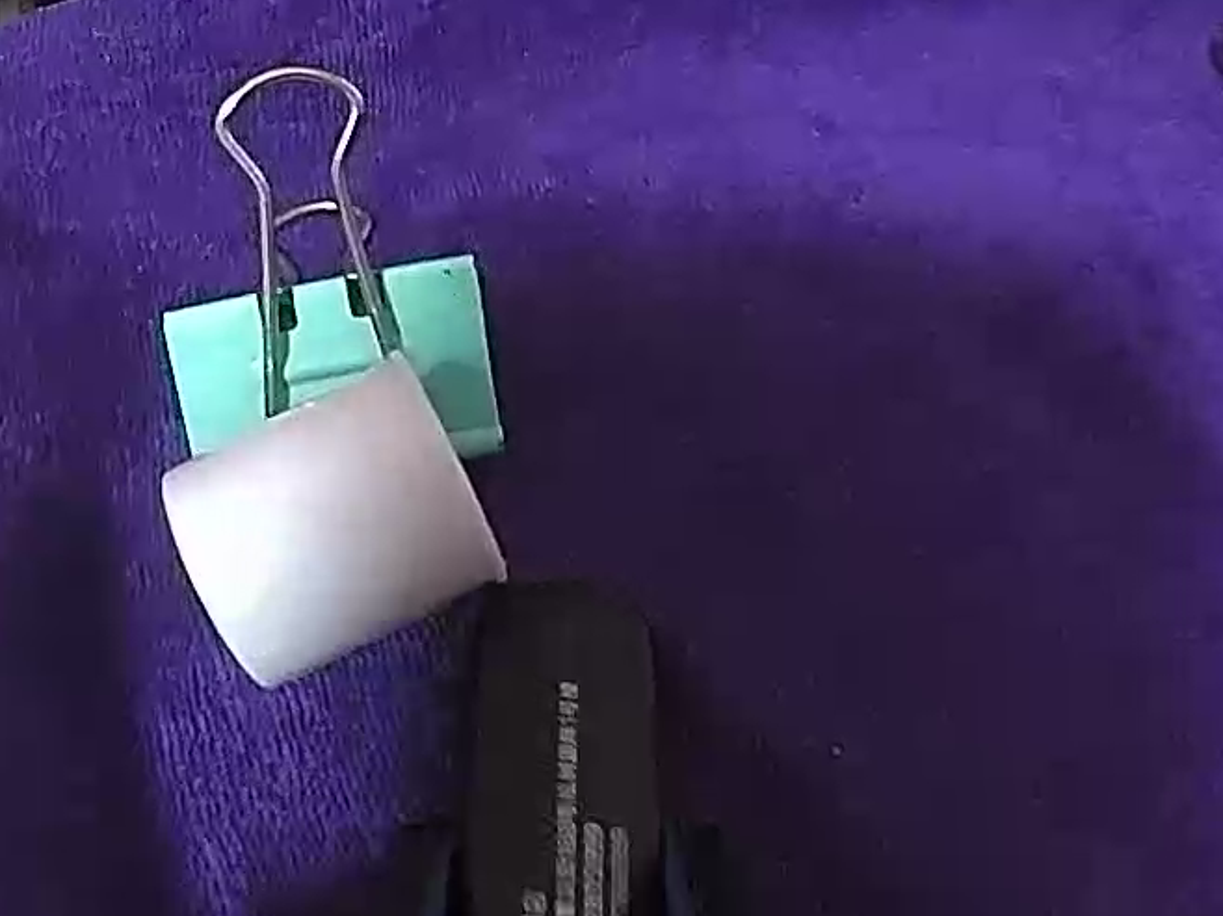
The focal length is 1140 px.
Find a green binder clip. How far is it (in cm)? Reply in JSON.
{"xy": [257, 352], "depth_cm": 13.6}
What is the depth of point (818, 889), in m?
0.127
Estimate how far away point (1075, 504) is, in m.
0.152
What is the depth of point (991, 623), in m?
0.143
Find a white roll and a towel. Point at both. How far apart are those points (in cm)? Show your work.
White roll: pixel (341, 519), depth: about 11.7 cm
Towel: pixel (1207, 721), depth: about 13.7 cm
Difference in the image plane: about 11.4 cm
Depth difference = 13.7 - 11.7 = 2.0 cm
Distance = sqrt(difference in the image plane^2 + depth difference^2) = sqrt(11.4^2 + 2.0^2) = 11.6 cm
